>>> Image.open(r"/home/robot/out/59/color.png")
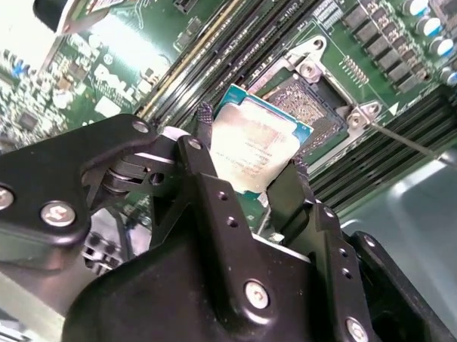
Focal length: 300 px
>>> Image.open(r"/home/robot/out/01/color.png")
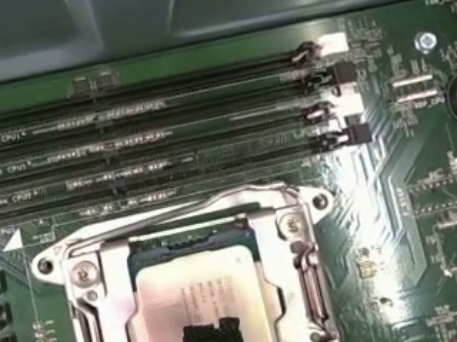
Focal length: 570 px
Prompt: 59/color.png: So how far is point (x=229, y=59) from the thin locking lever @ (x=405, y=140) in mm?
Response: It comes to 125 millimetres.

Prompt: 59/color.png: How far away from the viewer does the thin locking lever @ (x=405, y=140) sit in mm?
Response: Roughly 196 millimetres.

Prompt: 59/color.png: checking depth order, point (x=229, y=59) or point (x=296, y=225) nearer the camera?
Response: Point (x=296, y=225), I think.

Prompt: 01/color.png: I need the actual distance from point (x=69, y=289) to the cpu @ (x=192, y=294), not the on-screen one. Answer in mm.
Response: 39 millimetres or so.

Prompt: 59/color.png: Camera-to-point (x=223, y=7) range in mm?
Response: 155 millimetres or so.

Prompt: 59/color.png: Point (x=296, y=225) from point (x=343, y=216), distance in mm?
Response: Straight line: 128 millimetres.

